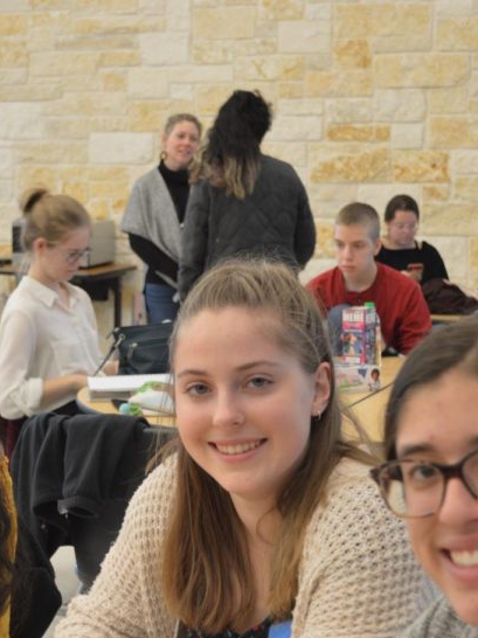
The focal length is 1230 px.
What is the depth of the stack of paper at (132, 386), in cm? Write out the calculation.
Opposite edges: (86, 385), (169, 382)
Actual span ≈ 25.7 cm
Span in the image = √((169 - 86)² + (385 - 382)²) = 83 px
Depth = focal length · actual span / span in the image = 1230 · 25.7 / 83 = 380.9 cm
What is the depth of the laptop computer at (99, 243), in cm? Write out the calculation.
Opposite edges: (99, 219), (99, 265)
Actual span ≈ 32.2 cm
Span in the image = 265 - 219 = 46 px
Depth = focal length · actual span / span in the image = 1230 · 32.2 / 46 = 861.0 cm
